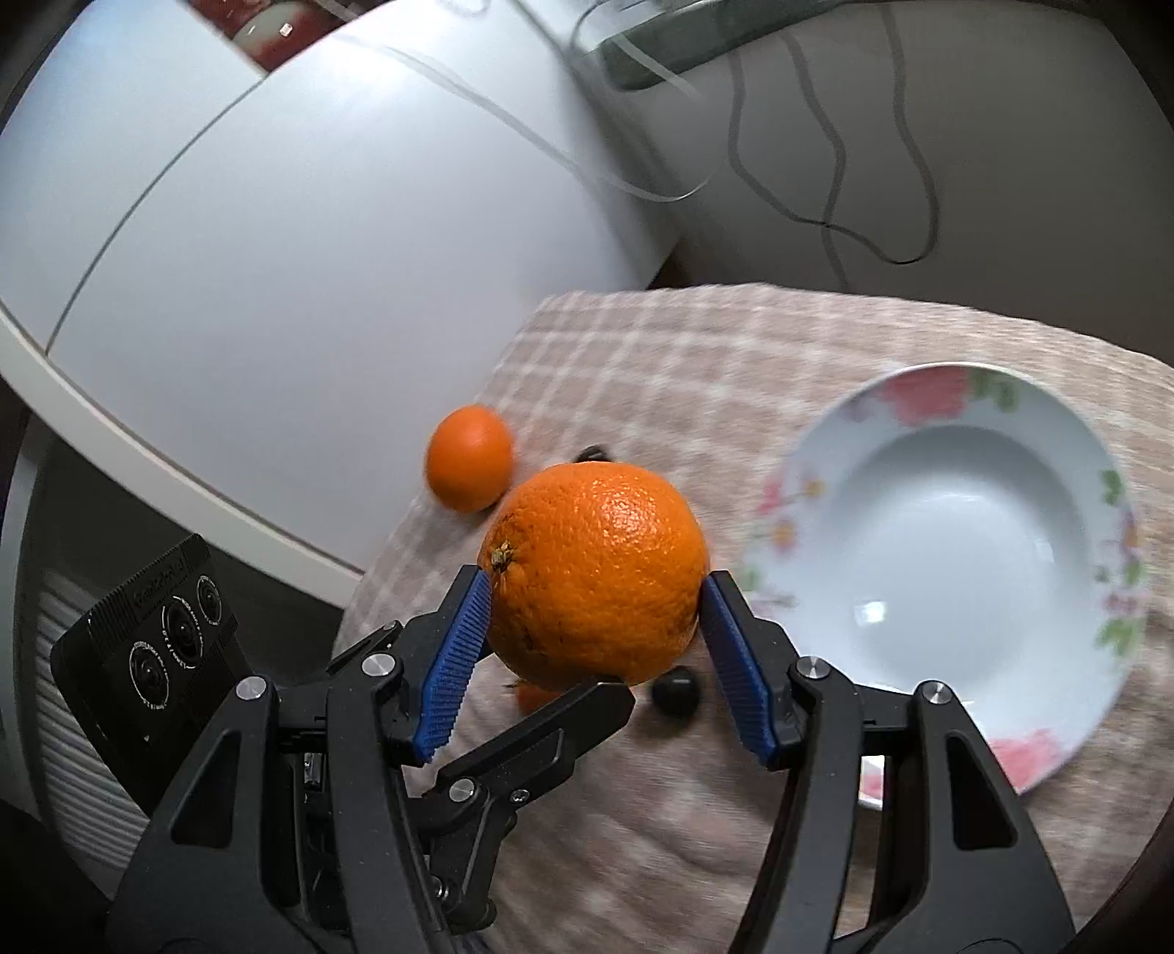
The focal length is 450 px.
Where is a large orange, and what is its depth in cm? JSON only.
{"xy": [593, 555], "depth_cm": 10.5}
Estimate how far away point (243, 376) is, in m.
0.296
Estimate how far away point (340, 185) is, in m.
0.306
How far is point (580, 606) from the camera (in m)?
0.102
